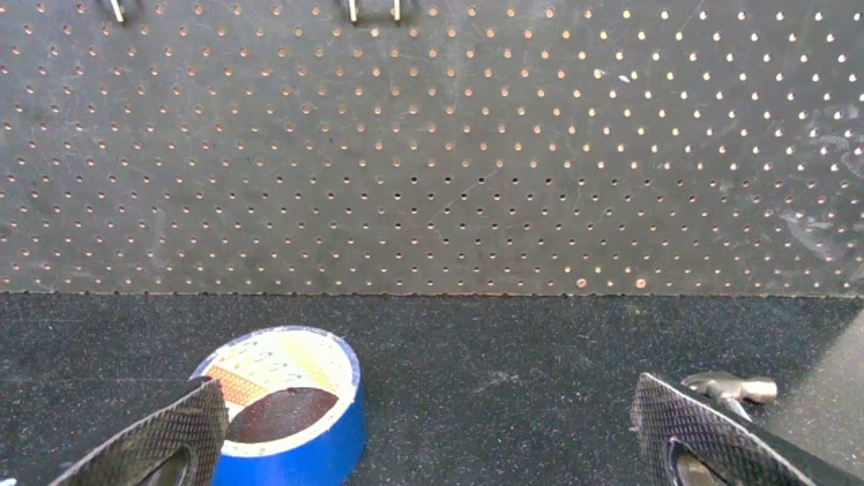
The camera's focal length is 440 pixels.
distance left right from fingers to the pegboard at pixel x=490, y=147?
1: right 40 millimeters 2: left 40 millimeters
1
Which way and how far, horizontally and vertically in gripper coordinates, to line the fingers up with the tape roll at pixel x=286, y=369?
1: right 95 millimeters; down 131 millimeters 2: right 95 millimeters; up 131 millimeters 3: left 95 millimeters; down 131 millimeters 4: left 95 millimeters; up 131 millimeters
3
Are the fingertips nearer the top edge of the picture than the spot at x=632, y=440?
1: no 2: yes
2
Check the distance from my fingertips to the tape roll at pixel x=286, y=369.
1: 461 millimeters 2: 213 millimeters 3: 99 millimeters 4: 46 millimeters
2
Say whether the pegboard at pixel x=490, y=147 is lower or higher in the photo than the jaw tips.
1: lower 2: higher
2
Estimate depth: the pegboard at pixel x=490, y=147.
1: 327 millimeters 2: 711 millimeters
1
